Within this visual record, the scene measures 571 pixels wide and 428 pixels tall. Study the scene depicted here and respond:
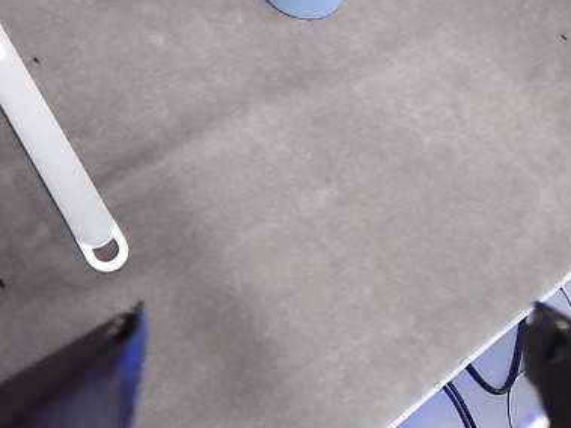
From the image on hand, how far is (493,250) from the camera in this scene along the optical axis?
378 mm

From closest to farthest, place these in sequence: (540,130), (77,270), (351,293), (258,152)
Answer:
(77,270) < (351,293) < (258,152) < (540,130)

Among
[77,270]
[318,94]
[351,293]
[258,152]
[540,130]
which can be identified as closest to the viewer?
[77,270]

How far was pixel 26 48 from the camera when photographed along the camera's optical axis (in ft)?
1.210

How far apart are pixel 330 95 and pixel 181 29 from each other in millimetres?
94

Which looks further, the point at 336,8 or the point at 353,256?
the point at 336,8

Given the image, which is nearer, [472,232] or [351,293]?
[351,293]

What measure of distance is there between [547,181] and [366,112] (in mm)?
120

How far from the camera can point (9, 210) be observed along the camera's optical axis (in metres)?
0.328

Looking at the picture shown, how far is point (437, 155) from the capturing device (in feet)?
1.305

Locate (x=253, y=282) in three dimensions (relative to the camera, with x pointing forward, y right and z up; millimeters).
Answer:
(338, -15, -34)

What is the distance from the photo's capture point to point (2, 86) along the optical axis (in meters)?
0.337

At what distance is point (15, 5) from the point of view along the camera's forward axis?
1.245ft

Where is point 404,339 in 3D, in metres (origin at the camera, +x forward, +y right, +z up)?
(0.343, 0.060, -0.063)

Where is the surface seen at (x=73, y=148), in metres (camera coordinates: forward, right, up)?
(0.350, -0.105, 0.033)

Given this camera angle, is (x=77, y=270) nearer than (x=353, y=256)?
Yes

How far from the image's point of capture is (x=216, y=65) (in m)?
0.391

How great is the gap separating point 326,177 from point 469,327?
0.362 ft

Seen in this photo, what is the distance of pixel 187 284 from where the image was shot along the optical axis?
1.082 ft

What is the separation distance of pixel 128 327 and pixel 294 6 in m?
0.317

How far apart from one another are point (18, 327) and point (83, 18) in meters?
0.176

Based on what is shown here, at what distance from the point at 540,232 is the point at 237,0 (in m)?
0.229

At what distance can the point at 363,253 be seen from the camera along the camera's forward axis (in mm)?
358
